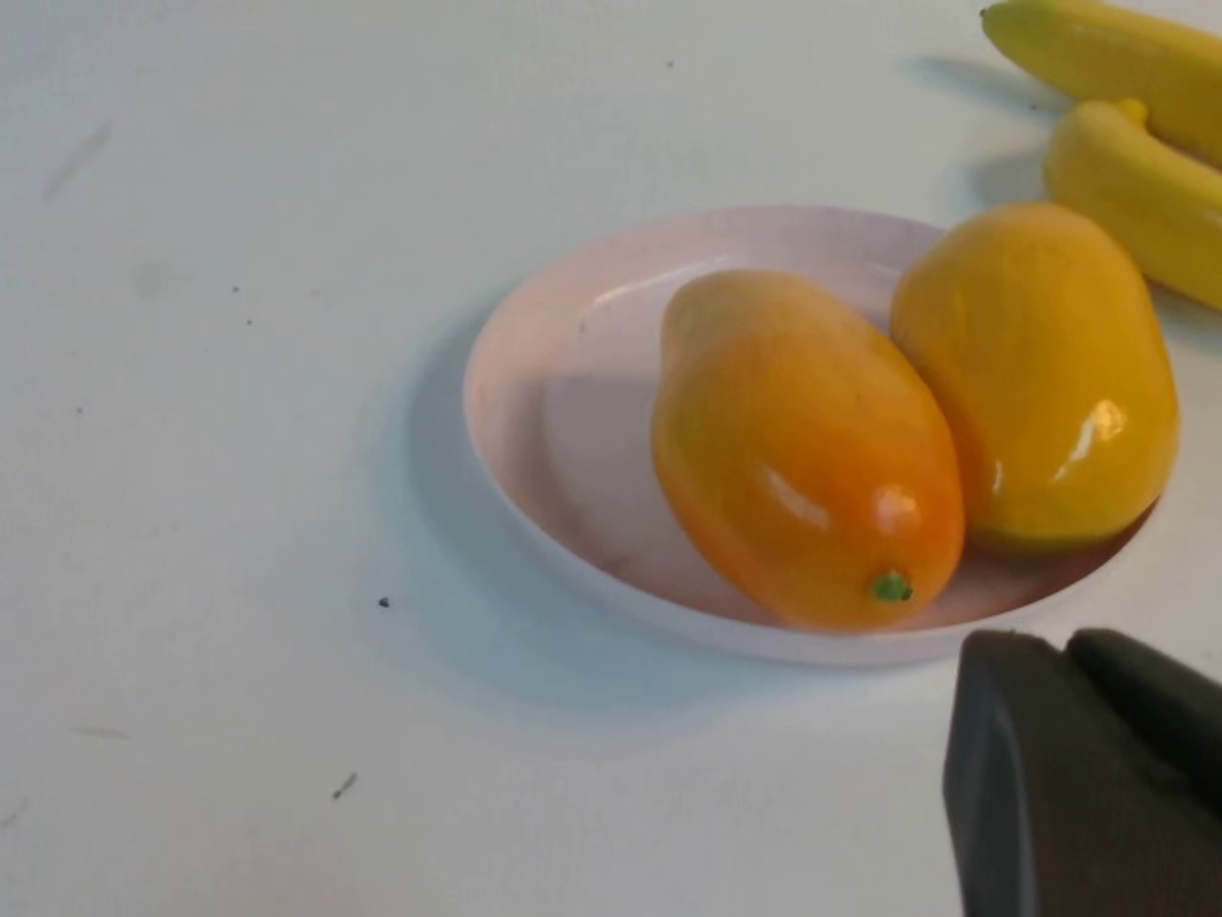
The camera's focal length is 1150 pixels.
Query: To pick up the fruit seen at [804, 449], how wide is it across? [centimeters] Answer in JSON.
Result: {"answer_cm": 6.4}
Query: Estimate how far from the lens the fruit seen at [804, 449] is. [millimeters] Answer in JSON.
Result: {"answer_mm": 232}
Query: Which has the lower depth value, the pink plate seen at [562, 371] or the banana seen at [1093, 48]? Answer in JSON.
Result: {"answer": "pink plate"}
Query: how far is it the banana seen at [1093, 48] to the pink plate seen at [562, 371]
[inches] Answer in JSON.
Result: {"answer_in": 10.5}
